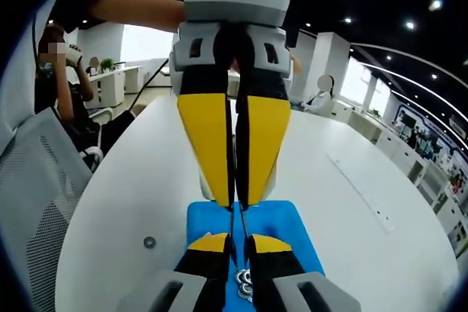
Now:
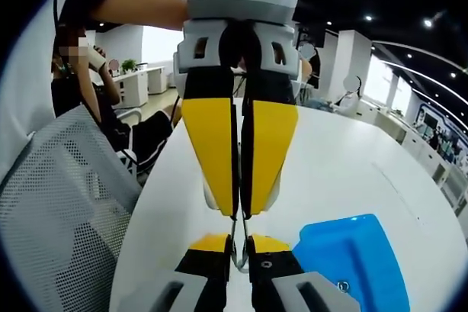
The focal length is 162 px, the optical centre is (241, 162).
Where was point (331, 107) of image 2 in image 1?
[303, 107]
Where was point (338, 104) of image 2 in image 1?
[309, 103]
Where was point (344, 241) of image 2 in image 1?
[262, 229]
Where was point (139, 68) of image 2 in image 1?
[117, 67]
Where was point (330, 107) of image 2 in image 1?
[301, 106]
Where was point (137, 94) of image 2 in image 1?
[113, 94]
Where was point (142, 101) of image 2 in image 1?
[119, 100]
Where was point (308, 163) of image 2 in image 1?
hidden
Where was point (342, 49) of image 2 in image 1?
[319, 51]
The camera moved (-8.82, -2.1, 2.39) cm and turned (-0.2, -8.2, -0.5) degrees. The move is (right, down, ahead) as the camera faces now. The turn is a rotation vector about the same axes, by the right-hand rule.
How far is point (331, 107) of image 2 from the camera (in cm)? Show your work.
Same point in image 1: (303, 107)
Lens distortion: too large to triangulate
Estimated depth ≈ 182.6 cm
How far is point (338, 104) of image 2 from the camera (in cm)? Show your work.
Same point in image 1: (309, 103)
Lens distortion: too large to triangulate
Estimated depth ≈ 181.9 cm
